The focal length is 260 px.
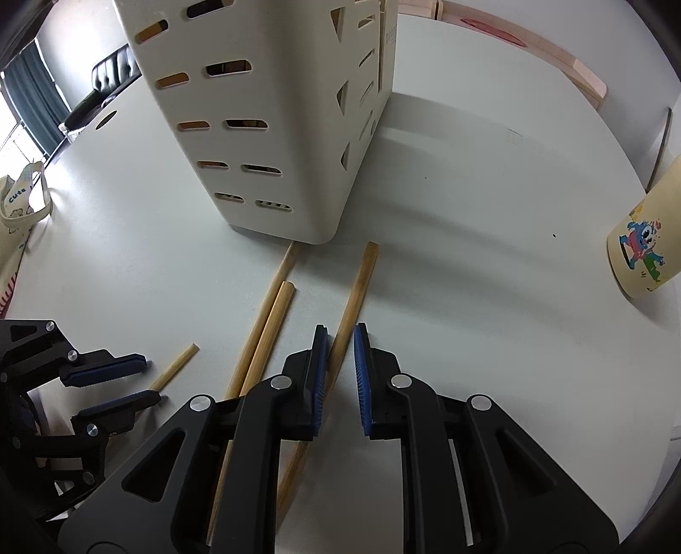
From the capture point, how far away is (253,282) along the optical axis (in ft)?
0.47

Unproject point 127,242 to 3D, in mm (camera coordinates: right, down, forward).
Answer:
(-177, -23, 167)

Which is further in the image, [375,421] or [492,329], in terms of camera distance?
[492,329]

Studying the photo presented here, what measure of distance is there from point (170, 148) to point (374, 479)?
13.04 inches

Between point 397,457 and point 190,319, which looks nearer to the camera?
point 397,457

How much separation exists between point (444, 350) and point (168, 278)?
174 millimetres

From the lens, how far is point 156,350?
12.9 cm

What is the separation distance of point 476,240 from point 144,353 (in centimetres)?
22.2

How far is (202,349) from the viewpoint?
0.428 ft

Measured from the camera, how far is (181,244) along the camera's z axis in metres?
0.16

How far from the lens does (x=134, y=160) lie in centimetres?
22.2

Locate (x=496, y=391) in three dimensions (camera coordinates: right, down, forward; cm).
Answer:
(8.4, 6.4, 11.2)

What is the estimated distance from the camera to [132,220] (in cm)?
17.7

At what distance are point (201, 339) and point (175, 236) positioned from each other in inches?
3.24

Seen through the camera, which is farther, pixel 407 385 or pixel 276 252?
pixel 276 252

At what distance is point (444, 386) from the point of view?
116mm

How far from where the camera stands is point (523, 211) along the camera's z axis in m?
0.15
